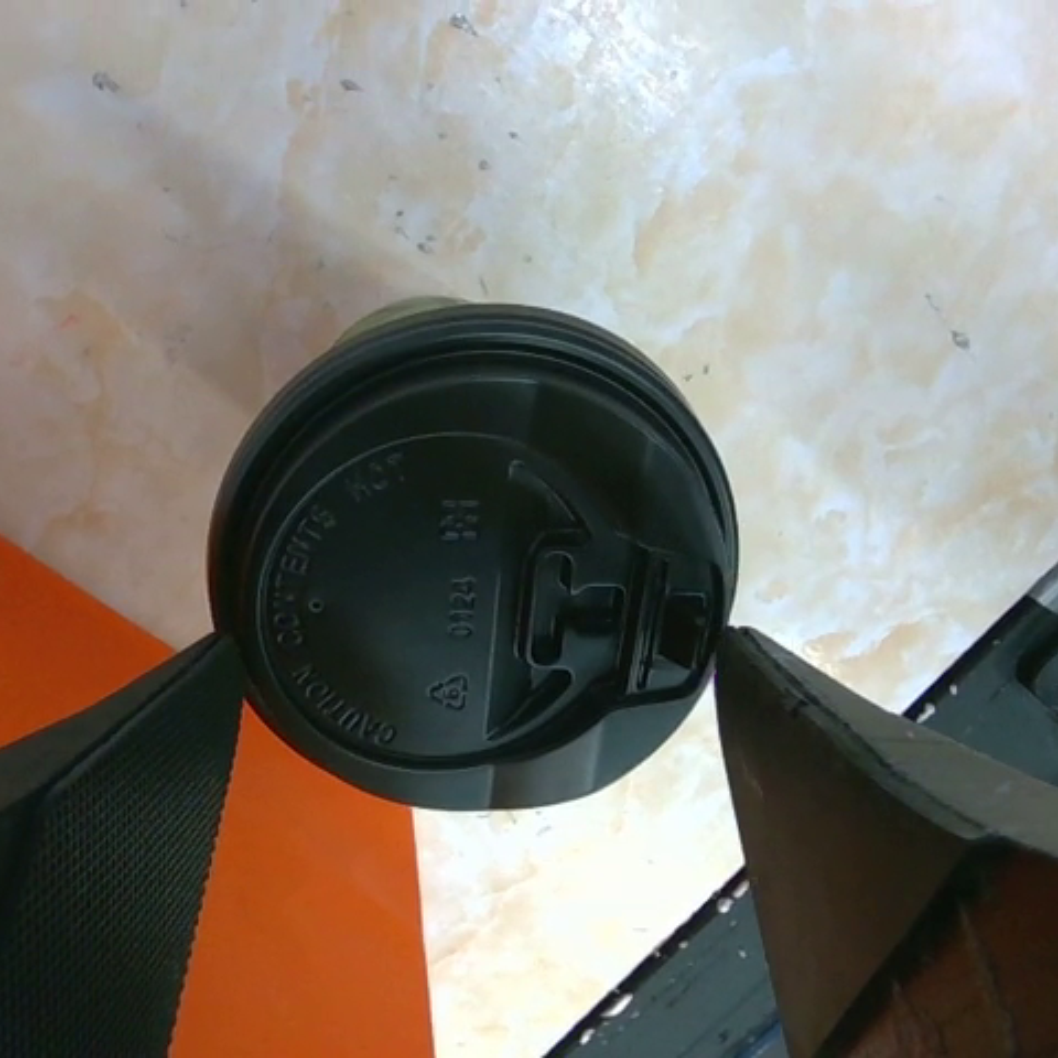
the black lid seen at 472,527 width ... 0.083 meters
